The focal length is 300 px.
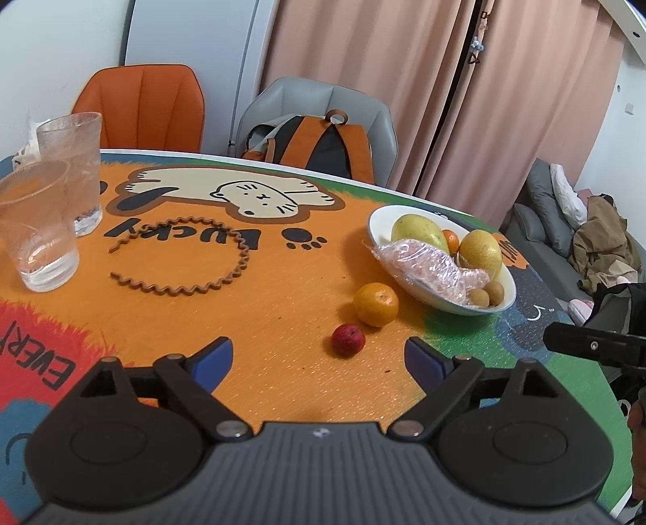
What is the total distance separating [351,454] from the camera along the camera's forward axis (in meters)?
0.05

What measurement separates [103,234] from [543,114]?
2303mm

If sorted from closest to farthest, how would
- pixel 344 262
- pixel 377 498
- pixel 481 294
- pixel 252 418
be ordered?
pixel 377 498, pixel 252 418, pixel 481 294, pixel 344 262

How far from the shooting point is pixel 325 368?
220 millimetres

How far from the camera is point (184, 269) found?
26.4 cm

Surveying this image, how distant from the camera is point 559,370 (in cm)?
27.5

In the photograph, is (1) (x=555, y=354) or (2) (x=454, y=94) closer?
(1) (x=555, y=354)

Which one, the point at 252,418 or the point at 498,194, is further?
the point at 498,194

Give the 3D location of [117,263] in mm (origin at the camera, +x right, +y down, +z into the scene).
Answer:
(-195, -6, 243)

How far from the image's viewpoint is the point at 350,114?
0.83 meters

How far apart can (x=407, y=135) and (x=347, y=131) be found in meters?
0.89

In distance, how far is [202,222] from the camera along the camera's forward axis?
328 mm

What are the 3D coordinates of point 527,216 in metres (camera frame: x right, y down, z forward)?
(1.448, -0.370, 1.708)

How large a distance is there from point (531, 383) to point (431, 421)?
0.05m

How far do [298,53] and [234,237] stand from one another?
1.36 metres

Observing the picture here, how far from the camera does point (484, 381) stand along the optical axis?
0.08 metres

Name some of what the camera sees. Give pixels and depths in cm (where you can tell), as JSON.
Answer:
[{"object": "small red fruit", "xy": [349, 339], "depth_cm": 22.5}, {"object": "wavy brown ring", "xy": [181, 252]}, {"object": "loose mandarin", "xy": [376, 304], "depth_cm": 24.7}, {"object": "white bowl", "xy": [419, 297], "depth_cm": 28.9}]

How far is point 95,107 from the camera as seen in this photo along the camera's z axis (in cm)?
65.3
